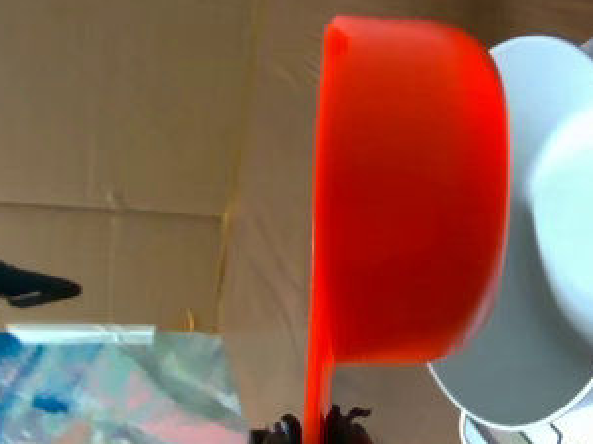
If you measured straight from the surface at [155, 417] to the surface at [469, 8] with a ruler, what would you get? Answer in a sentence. distance from the surface at [155, 417] to the surface at [469, 8] is roughly 38.7 inches
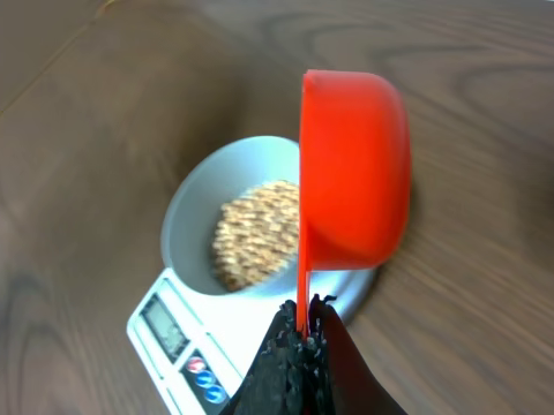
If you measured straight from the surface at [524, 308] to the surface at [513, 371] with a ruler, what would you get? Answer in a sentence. distance from the surface at [524, 308] to the surface at [513, 371] is roughly 1.5 inches
